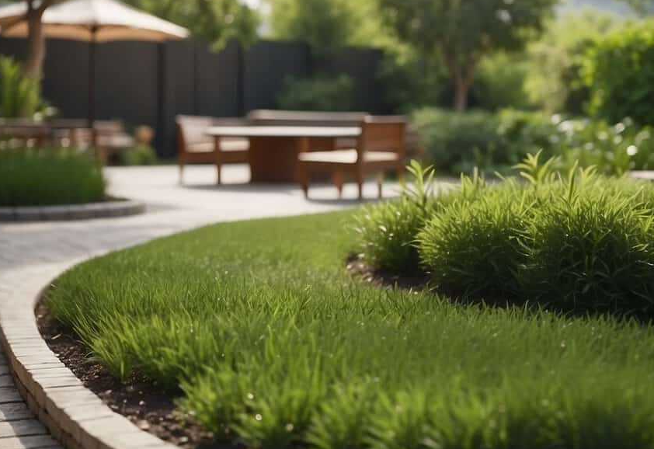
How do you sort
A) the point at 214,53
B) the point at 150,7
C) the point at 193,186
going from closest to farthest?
1. the point at 193,186
2. the point at 214,53
3. the point at 150,7

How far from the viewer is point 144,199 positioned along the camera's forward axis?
12712 millimetres

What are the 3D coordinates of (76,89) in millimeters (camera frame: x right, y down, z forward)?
(-5087, -2735, 21138)

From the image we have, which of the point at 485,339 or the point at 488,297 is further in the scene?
the point at 488,297

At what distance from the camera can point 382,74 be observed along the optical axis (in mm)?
26501

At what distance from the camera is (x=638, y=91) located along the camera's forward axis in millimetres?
11189

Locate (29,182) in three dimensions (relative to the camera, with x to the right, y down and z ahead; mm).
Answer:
(-3037, -424, 10625)

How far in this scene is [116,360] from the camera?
4026 millimetres

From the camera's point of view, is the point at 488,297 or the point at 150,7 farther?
the point at 150,7

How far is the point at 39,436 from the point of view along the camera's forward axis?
3.86m

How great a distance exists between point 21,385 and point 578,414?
8.13 feet

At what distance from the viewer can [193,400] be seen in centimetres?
340

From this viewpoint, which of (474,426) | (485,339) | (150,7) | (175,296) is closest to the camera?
(474,426)

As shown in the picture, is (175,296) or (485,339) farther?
(175,296)

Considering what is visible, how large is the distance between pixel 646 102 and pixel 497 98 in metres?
19.0

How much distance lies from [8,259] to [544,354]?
5192 mm

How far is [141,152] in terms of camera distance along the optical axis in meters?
19.7

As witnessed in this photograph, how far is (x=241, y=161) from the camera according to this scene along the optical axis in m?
17.4

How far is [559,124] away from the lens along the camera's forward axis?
14620 millimetres

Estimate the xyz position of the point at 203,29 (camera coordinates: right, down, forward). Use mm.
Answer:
(-2814, -4465, 23785)

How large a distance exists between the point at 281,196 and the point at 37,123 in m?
3.97

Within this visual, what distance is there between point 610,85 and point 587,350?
27.3ft

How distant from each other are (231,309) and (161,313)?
0.99 ft
